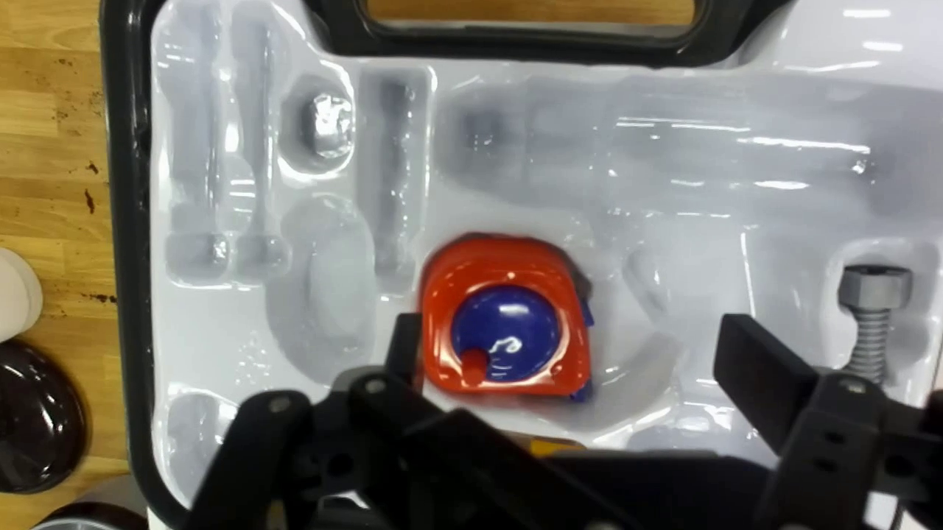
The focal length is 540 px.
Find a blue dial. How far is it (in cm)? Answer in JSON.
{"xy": [505, 316], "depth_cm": 17.2}
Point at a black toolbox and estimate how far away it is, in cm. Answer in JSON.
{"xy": [121, 258], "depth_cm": 20.3}
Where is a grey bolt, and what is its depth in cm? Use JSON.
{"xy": [874, 316], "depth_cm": 16.7}
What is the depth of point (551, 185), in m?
0.184
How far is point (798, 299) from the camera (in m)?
0.179
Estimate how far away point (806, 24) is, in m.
0.154
